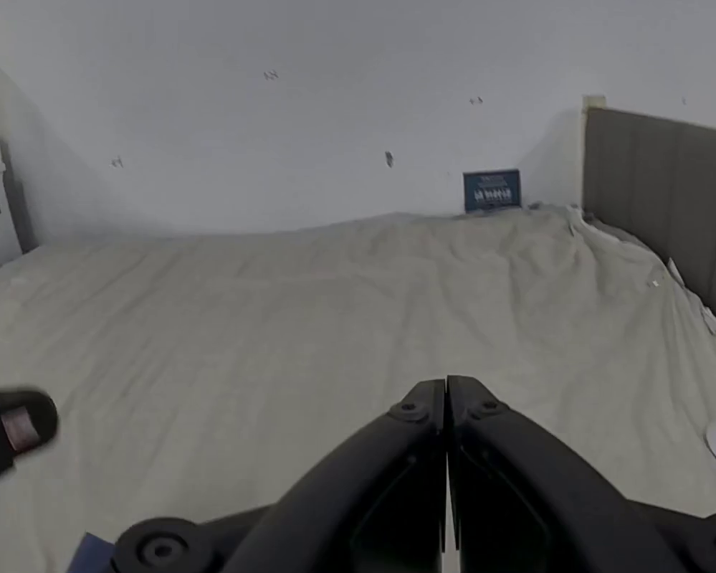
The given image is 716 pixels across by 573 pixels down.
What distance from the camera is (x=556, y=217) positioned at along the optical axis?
3.219 ft

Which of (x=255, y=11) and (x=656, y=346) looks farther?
(x=255, y=11)

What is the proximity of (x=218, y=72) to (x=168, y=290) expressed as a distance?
67.8 centimetres

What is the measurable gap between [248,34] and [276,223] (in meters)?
0.598

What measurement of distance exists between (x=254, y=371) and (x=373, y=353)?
18.9 centimetres

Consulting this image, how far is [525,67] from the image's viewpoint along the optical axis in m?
0.995

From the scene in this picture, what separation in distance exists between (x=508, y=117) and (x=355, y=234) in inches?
22.59

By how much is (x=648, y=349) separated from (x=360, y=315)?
0.474 meters

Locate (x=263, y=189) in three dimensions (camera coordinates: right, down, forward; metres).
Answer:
(-0.309, -0.295, 1.265)

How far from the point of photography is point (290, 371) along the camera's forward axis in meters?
0.621

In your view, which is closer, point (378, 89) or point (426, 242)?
point (426, 242)

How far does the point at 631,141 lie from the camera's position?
70.6 centimetres

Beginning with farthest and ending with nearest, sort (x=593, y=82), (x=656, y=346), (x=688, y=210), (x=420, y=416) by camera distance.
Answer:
(x=593, y=82)
(x=688, y=210)
(x=656, y=346)
(x=420, y=416)

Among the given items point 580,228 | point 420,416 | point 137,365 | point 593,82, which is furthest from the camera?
point 593,82

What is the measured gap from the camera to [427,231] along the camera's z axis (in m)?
1.054

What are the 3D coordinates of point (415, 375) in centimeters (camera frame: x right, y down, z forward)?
(7.7, 12.7, 57.0)

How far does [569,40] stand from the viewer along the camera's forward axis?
0.932 metres

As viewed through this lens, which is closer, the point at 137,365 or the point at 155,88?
the point at 137,365

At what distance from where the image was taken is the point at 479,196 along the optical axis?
1194 millimetres

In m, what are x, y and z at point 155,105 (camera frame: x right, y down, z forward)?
(-0.703, -0.548, 1.180)

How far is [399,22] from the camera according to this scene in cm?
98.5

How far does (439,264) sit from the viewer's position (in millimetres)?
854

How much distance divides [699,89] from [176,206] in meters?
1.867
